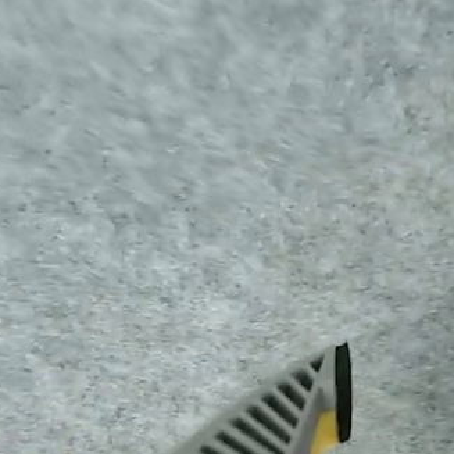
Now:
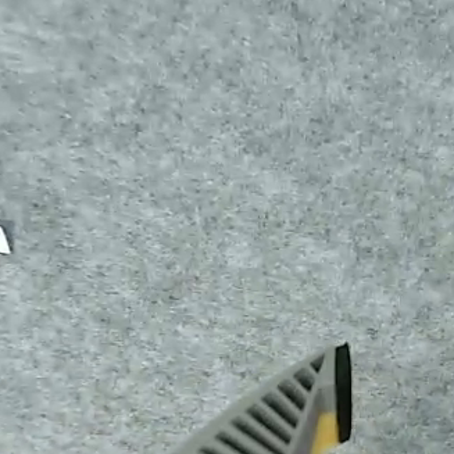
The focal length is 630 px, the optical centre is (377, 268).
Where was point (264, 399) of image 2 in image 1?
on the gripper
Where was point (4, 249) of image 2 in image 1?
out of view
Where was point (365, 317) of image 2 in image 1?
[155, 285]
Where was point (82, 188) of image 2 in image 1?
out of view
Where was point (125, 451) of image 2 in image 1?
out of view
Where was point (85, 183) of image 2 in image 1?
out of view
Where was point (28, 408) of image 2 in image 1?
out of view
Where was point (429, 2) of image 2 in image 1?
out of view
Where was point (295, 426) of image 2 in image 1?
on the gripper
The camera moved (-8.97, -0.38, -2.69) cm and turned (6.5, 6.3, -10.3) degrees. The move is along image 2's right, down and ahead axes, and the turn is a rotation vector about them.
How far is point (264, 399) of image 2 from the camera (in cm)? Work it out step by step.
Match in image 1: it moves with the camera, so can't triangulate
Estimated depth ≈ 11.1 cm
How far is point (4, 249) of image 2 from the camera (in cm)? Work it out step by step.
Match in image 1: out of view, so can't triangulate
Estimated depth ≈ 20.6 cm
